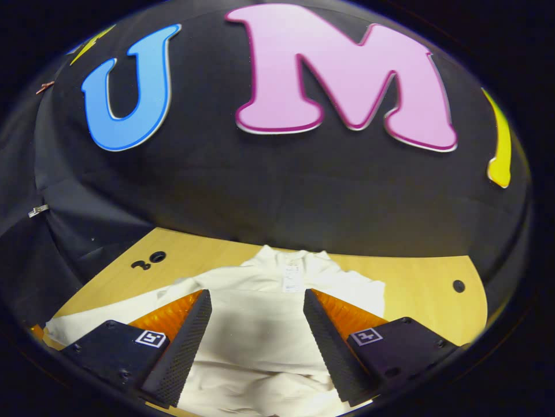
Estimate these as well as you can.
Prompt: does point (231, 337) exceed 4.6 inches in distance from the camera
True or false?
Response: True

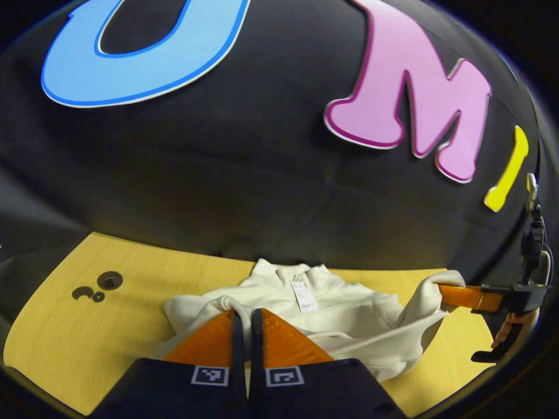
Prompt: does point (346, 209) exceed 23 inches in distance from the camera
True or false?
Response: False

